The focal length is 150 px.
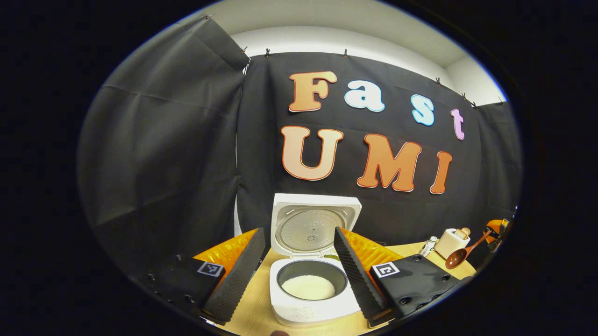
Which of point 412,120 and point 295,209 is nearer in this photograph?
point 295,209

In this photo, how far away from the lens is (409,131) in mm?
629

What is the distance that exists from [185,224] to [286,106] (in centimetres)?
85.5

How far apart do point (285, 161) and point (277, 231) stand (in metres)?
0.495

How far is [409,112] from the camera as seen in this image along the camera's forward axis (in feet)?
2.007

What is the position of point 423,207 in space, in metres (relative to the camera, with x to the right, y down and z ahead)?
(0.754, 0.267, 0.646)

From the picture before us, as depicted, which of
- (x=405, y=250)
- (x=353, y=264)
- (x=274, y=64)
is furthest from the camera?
(x=274, y=64)

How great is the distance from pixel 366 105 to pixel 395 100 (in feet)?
0.637

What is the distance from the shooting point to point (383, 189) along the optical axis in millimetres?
700

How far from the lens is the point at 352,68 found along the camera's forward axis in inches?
25.95

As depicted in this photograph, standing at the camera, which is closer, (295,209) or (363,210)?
(295,209)

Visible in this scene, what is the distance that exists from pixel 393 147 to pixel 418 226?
0.608 meters

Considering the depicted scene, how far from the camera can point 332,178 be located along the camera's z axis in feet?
2.483

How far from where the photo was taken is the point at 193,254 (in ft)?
1.561

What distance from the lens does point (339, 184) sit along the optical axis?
75.0cm

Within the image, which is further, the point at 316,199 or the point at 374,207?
the point at 374,207

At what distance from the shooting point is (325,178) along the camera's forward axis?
0.765 meters

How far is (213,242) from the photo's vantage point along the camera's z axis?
0.646 m

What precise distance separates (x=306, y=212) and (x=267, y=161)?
0.564 m

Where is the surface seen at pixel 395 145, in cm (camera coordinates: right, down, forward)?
(50.1, -14.0, 66.1)

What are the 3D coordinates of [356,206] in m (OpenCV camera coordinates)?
(0.150, 0.111, 0.360)

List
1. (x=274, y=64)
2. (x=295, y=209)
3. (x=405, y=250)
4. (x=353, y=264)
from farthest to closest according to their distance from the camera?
1. (x=274, y=64)
2. (x=405, y=250)
3. (x=295, y=209)
4. (x=353, y=264)

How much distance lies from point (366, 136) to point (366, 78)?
417 mm
